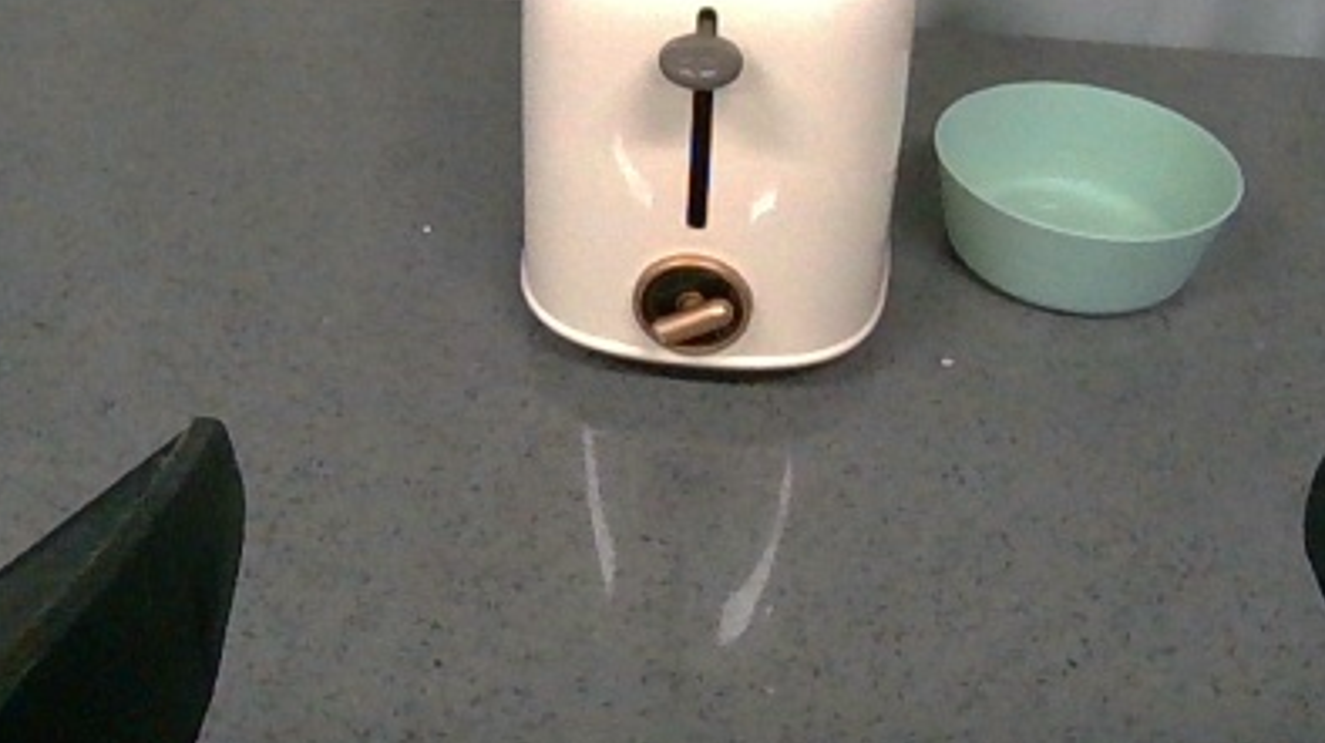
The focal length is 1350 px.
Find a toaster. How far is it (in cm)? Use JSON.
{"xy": [717, 48], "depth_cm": 38.3}
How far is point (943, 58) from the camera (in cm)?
71.9
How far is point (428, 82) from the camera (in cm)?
67.6
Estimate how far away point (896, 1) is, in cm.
40.3
